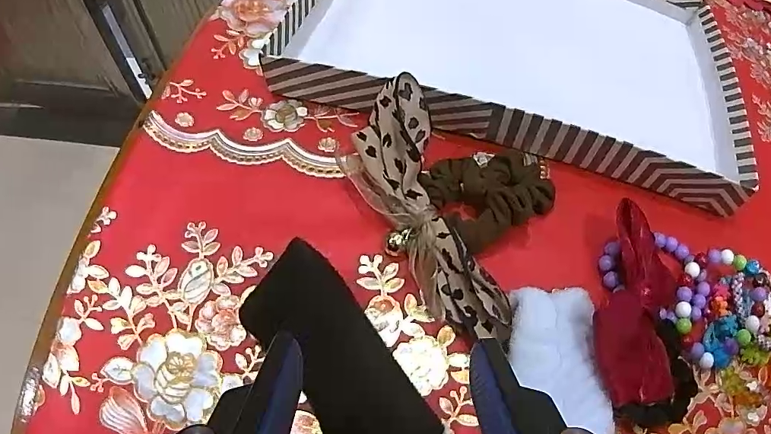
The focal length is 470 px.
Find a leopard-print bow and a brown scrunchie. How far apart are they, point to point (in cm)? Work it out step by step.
Leopard-print bow: at (382, 166), depth ≈ 24.5 cm
Brown scrunchie: at (505, 190), depth ≈ 23.9 cm
Gap across the image ≈ 6.5 cm
Depth gap = 24.5 - 23.9 = 0.6 cm
Straight-line distance = sqrt(gap across the image^2 + depth gap^2) = sqrt(6.5^2 + 0.6^2) = 6.5 cm
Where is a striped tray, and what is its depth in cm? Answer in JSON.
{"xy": [303, 80], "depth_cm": 27.9}
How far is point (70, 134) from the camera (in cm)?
133.5
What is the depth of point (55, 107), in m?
1.370
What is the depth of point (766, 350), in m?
0.205
